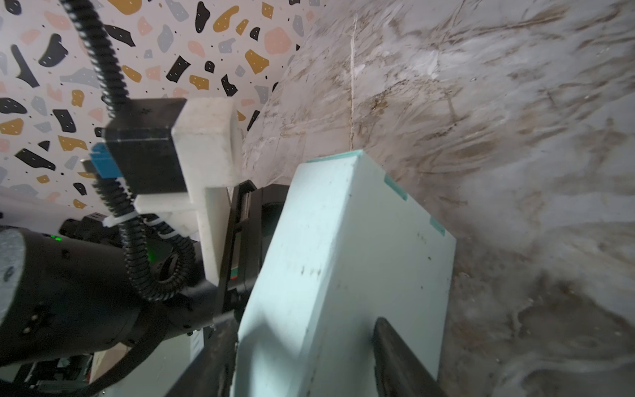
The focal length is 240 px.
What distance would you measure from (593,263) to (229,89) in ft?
1.982

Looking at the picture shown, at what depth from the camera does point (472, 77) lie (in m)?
0.196

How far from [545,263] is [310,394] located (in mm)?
129

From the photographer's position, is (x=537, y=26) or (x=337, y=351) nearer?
(x=337, y=351)

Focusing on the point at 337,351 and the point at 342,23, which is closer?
the point at 337,351

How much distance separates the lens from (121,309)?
0.426 ft

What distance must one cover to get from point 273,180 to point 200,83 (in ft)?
1.075

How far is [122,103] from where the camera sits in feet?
0.316

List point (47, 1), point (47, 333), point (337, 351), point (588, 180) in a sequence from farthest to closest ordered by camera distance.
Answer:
1. point (47, 1)
2. point (588, 180)
3. point (47, 333)
4. point (337, 351)

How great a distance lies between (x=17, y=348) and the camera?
9.5cm

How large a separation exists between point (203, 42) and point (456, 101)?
0.515 metres

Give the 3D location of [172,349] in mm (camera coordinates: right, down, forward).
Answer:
(-232, 224, 378)

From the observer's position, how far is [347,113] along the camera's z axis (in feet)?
0.966

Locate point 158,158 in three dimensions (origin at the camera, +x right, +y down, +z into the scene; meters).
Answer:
(-0.062, -0.014, 0.090)

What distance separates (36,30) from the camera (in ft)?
1.264

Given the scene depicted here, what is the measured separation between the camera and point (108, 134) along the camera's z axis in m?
0.083

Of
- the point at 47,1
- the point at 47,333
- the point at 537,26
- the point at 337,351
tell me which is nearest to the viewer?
the point at 337,351

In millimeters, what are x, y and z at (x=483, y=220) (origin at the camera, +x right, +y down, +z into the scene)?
(100, 12, 153)

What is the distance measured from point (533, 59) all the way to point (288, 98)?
13.83 inches

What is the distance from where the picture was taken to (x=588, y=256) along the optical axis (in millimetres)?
119

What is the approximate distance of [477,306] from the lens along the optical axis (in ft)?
0.458

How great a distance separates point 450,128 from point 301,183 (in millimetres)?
142

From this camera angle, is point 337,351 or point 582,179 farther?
point 582,179
